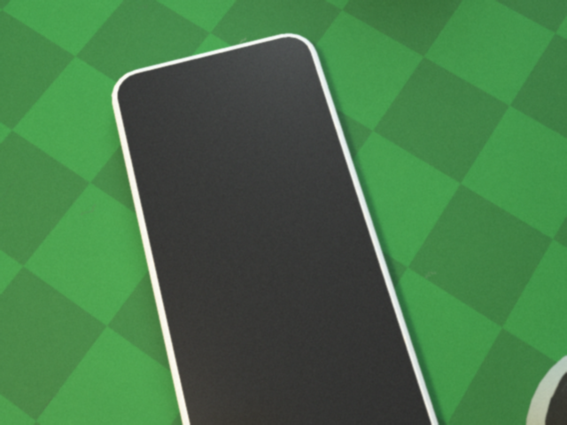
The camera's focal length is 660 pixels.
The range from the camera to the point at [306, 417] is 0.192 m.
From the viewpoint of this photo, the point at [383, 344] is 0.198 m away.
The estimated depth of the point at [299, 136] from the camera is 0.217 m.
